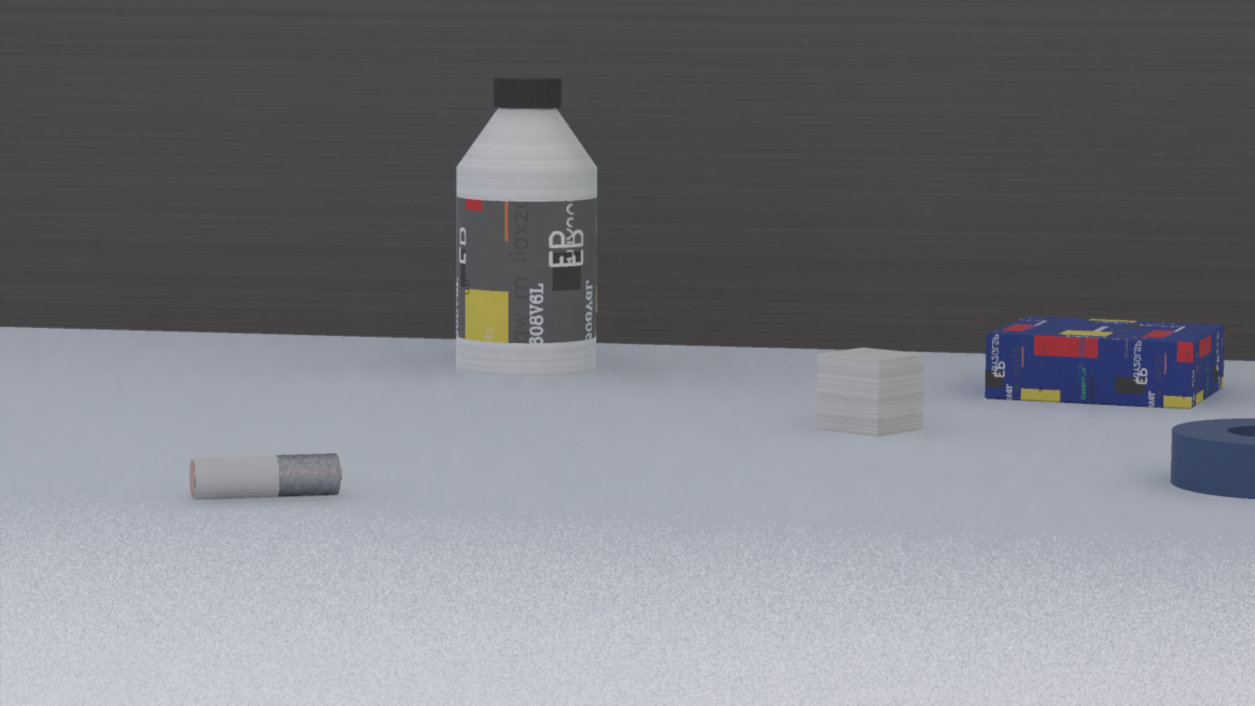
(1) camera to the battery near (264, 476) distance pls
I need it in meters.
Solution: 1.22 m, roughly.
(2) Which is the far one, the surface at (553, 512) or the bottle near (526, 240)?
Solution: Farther: the bottle near (526, 240)
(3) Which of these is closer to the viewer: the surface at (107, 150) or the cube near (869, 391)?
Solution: Closer: the cube near (869, 391)
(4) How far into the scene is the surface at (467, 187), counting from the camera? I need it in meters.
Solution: 1.56 m from the camera.
